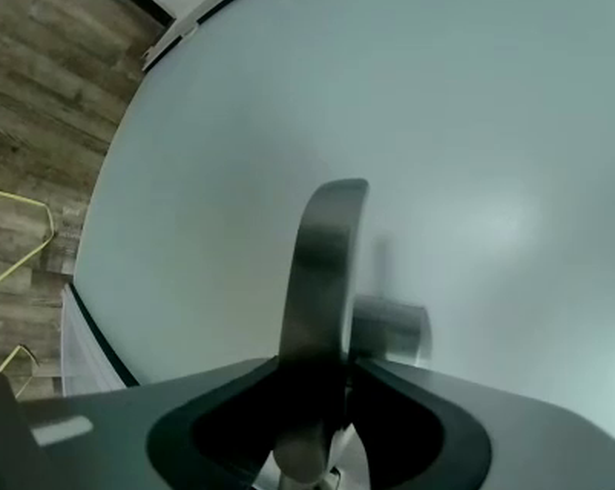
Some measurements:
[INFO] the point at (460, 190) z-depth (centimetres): 13
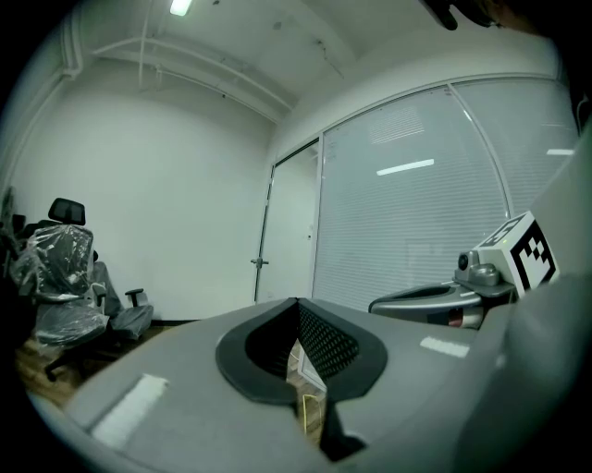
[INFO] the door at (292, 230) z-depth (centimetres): 139
